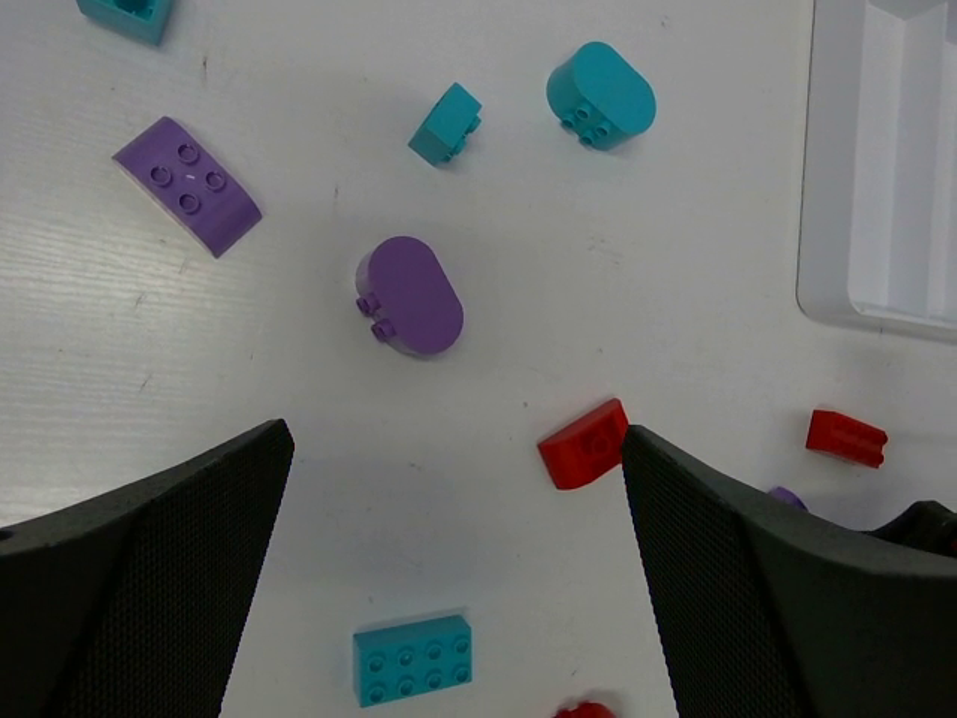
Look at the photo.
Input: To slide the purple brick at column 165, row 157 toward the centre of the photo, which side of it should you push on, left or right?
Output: left
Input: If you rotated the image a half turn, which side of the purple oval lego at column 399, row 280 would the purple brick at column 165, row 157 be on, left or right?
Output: right
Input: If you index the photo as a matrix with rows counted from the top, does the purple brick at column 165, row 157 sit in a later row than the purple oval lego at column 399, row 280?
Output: no
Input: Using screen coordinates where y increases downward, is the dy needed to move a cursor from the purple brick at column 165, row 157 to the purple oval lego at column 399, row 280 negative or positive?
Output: positive
